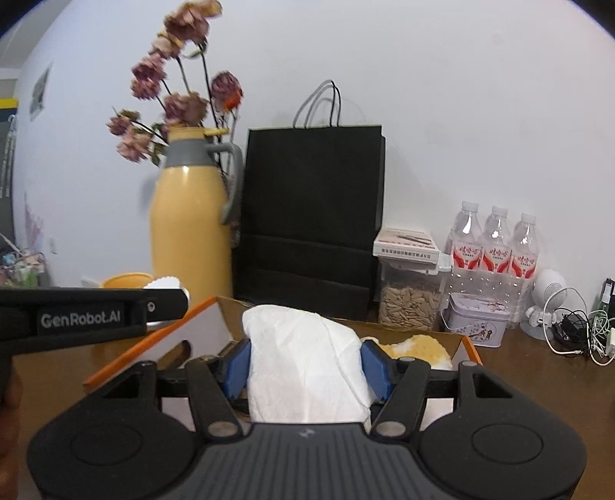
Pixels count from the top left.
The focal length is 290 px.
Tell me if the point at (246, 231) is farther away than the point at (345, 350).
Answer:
Yes.
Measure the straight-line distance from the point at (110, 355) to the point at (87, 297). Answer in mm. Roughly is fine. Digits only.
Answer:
334
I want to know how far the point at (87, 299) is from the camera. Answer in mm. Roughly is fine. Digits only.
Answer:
78
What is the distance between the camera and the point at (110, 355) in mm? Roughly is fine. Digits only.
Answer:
323
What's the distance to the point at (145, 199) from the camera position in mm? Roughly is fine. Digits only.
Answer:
734
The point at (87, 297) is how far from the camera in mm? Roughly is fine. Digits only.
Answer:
78
